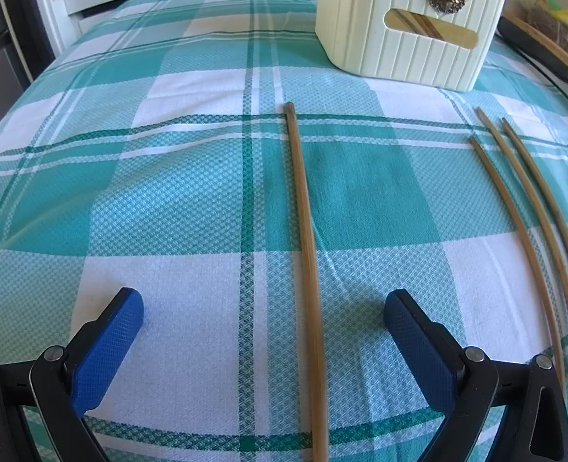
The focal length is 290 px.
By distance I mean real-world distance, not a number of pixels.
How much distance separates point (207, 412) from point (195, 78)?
0.732 feet

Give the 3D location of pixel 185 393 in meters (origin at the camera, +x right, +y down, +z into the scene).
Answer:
(-0.035, 0.061, 0.090)

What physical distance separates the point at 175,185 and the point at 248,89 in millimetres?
99

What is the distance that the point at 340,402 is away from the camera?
0.09 m

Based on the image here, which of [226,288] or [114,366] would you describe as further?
[226,288]

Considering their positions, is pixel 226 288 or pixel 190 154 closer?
pixel 226 288

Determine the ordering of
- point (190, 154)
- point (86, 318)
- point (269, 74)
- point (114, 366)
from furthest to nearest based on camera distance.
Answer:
point (269, 74), point (190, 154), point (86, 318), point (114, 366)

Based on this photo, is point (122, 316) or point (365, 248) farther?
point (365, 248)

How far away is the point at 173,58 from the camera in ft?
0.72

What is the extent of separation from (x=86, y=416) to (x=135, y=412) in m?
0.02

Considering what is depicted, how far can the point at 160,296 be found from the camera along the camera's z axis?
0.11 metres

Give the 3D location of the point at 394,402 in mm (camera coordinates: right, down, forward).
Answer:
(44, 67, 92)

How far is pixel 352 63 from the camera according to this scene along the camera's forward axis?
20.5 cm

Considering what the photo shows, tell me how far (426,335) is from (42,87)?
387mm

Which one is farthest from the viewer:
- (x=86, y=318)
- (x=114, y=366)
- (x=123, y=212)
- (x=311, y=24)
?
(x=311, y=24)

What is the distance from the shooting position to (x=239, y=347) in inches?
4.02

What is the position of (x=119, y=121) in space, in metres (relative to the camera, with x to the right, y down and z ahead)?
(-0.115, -0.076, 0.168)

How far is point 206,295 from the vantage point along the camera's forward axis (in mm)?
112

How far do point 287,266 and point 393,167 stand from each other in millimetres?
88

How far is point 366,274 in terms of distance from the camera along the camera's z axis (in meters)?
0.12

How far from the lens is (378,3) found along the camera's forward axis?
155mm

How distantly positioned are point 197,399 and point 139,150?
0.14 m

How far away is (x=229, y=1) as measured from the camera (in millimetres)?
342
